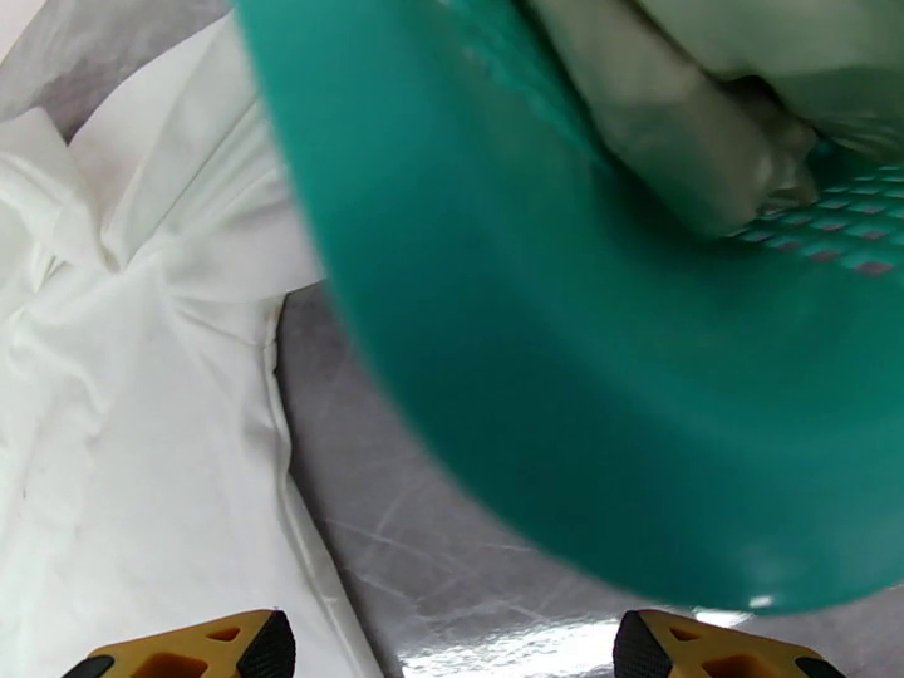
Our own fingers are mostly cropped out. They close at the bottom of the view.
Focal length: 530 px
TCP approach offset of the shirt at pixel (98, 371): 104 mm
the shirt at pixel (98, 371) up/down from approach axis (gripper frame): Up: 4 mm
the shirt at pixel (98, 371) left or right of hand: Left
